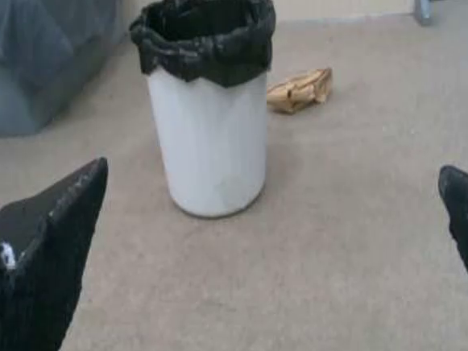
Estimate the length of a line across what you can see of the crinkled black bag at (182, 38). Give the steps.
Real size: about 22.2 cm
Edge pixels: (132, 38), (271, 38)
Apparent size = 271 - 132 = 139 px
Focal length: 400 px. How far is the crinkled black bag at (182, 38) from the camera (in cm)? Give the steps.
Depth = focal length * real size / apparent size = 400 * 22.2 / 139 = 63.9 cm
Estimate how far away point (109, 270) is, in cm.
65.3
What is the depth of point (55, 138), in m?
1.03
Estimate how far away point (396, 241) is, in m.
0.64
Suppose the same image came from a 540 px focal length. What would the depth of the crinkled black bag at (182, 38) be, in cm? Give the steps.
Depth = focal length * real size / apparent size = 540 * 22.2 / 139 = 86.2 cm
